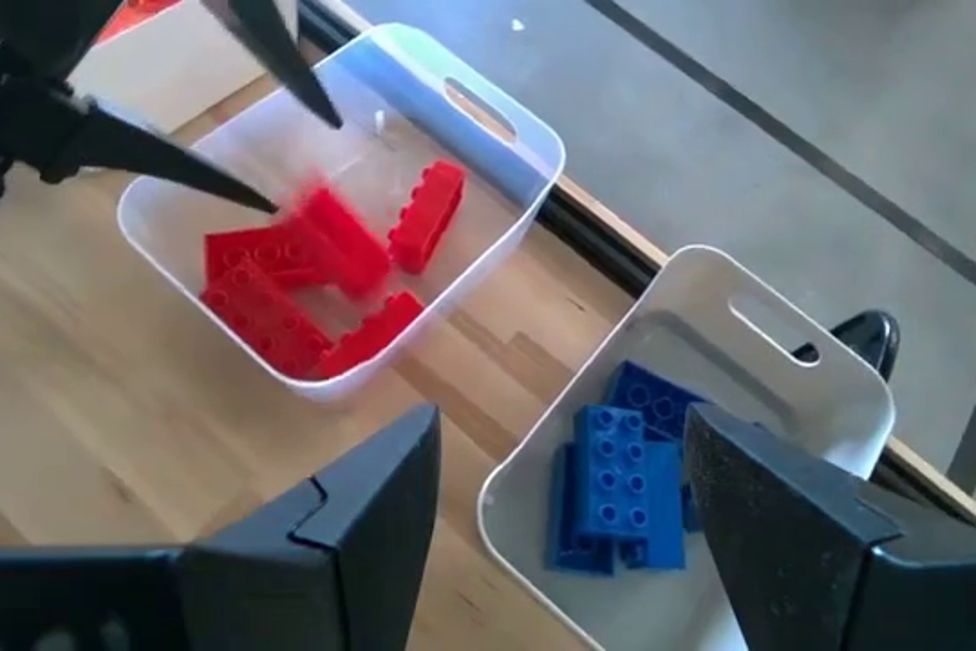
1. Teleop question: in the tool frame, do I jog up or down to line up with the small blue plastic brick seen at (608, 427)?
Down
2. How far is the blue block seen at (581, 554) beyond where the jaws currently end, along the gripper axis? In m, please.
Around 0.142 meters
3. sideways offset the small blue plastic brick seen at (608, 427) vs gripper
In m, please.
0.038 meters to the right
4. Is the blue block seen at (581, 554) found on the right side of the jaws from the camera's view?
Yes
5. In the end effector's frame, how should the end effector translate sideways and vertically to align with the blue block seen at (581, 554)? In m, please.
0.023 meters to the right and 0.156 meters down
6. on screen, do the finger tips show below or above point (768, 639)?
Above
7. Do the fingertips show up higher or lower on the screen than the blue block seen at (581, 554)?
Higher
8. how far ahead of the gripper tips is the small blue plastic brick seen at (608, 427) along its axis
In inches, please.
Around 6.6 inches
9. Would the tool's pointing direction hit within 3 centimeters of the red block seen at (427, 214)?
No
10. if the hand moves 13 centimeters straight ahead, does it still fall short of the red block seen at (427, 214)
Yes
